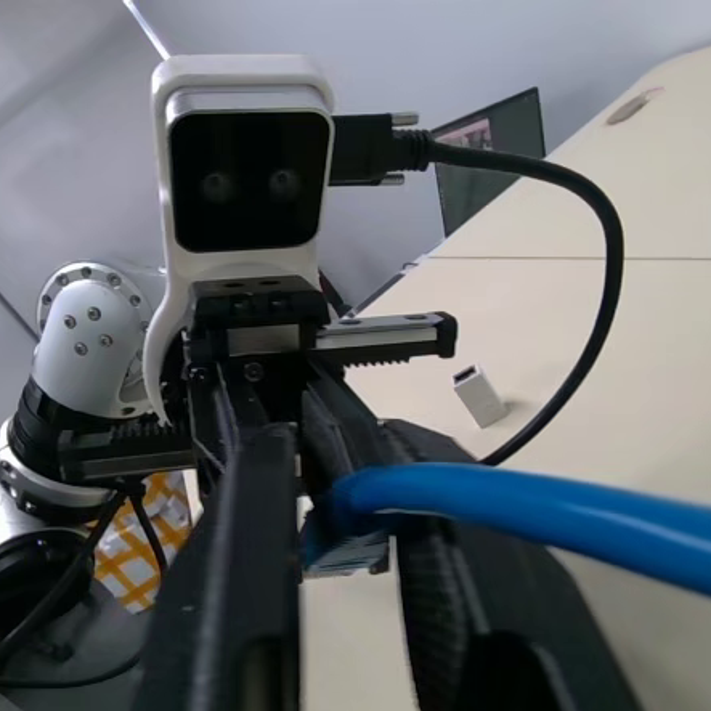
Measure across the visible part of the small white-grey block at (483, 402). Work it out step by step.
True size ≈ 3.9 cm
Edge pixels: (462, 370), (496, 421)
Size in pixels = √((496 - 462)² + (421 - 370)²) = 61 px
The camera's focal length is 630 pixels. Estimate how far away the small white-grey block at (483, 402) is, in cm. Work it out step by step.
Distance = focal length × true size / size in pixels = 630 × 3.9 / 61 = 40.3 cm
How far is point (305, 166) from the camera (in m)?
0.148
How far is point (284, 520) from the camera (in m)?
0.066
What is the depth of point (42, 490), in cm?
30.0
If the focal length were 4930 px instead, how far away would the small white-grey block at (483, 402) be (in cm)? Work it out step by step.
Distance = focal length × true size / size in pixels = 4930 × 3.9 / 61 = 315.2 cm
